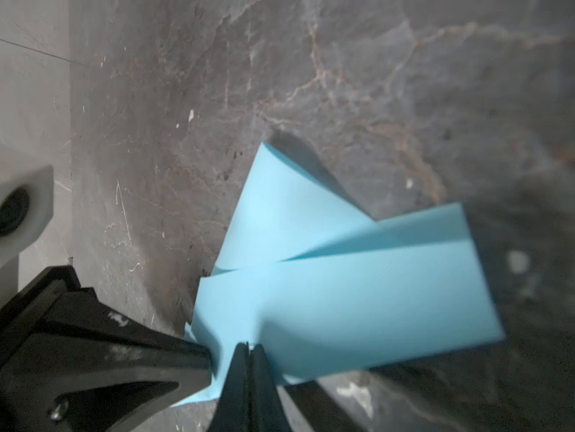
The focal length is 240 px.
Q: how far between the surface at [354, 109] and the surface at [46, 22]
Give it in inches.
A: 25.9
Q: Is the surface at [46, 22] or the surface at [300, 356] the nearer one?
A: surface at [300, 356]
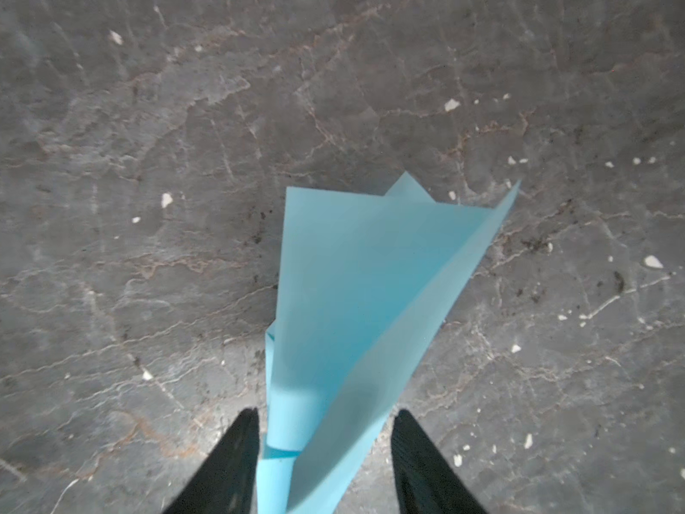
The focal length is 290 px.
Q: how far between the surface at [525, 445] and the surface at [441, 20]
Give it in inches.
A: 7.7
Q: Is the surface at [525, 445] or the surface at [85, 63] the nearer one?
A: surface at [85, 63]
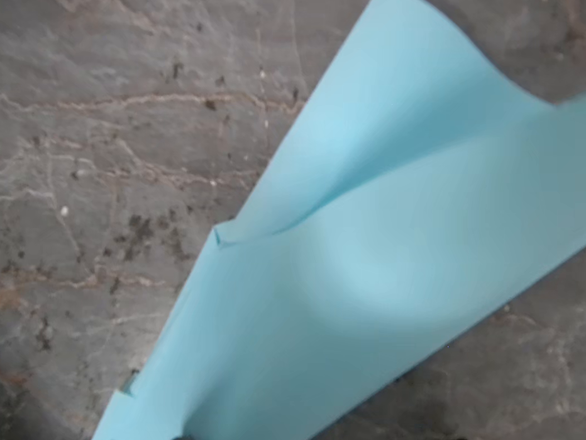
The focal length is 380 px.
Q: how far between the surface at [213, 132] and the surface at [380, 160]
Give it in inches.
A: 1.5
